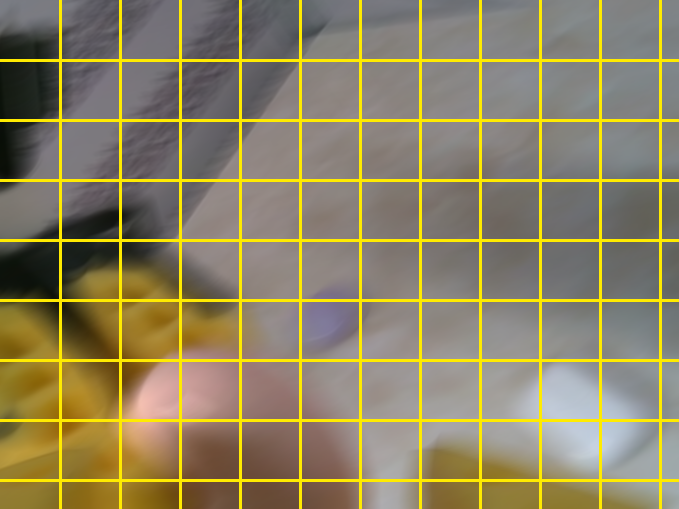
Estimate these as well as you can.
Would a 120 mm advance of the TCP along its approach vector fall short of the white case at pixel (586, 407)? yes
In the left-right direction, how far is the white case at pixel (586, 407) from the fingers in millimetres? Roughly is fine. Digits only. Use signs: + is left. -171
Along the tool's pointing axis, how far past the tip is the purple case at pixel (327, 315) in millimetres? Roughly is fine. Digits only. 316
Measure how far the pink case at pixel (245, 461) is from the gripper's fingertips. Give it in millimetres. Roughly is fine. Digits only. 4
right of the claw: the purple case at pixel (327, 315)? yes
